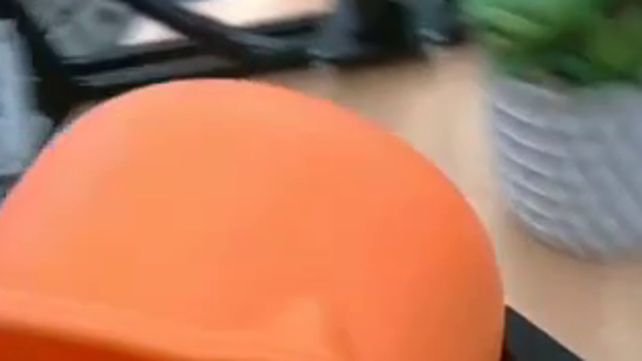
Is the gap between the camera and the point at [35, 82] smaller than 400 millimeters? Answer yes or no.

no

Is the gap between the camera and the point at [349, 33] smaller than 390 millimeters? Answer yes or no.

no

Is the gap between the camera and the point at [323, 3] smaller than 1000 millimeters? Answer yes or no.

yes

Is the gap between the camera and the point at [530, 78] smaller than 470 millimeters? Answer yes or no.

yes

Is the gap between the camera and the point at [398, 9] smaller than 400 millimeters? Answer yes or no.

no

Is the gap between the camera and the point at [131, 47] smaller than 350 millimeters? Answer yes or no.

no

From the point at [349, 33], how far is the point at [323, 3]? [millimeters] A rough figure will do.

130 millimeters

